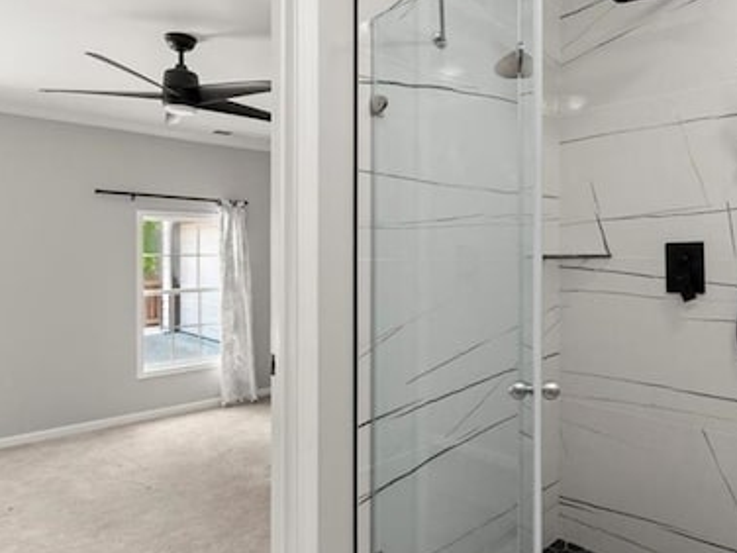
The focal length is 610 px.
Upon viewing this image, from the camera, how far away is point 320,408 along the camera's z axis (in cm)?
169

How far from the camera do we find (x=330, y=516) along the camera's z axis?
1720 millimetres

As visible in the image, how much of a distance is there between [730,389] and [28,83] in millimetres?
4441

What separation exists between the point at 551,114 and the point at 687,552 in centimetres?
176

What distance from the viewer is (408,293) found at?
1728 millimetres

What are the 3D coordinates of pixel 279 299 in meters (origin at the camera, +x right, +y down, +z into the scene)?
(-0.23, 0.06, 1.65)

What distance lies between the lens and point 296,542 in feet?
5.43

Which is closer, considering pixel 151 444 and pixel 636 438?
pixel 636 438

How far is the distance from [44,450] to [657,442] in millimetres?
4229

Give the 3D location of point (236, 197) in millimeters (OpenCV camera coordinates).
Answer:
(-1239, -770, 6024)

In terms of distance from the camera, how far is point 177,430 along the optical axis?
5.17 m

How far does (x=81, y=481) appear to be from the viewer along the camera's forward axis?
4.04 m

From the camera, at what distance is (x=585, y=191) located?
242cm

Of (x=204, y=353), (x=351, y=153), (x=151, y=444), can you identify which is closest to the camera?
(x=351, y=153)

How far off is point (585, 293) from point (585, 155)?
563 millimetres

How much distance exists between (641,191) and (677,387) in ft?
2.43

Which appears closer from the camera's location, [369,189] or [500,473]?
[500,473]

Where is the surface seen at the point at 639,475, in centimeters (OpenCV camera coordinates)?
(105, 76, 231)

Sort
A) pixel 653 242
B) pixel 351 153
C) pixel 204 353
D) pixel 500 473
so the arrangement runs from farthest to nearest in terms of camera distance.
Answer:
pixel 204 353, pixel 653 242, pixel 351 153, pixel 500 473

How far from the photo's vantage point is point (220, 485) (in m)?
3.84

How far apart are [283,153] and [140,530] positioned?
7.99 feet

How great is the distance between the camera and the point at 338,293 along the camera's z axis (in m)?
1.72

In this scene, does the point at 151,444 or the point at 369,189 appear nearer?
the point at 369,189
